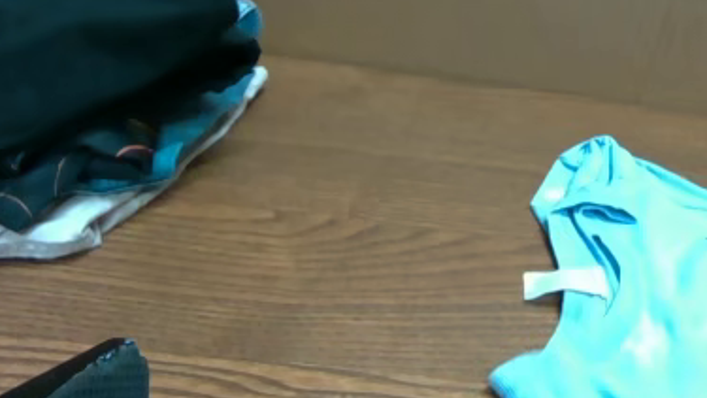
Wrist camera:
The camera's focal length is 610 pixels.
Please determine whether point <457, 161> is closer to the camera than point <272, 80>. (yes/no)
Yes
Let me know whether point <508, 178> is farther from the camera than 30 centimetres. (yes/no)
Yes
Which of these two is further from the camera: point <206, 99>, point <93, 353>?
Point <206, 99>
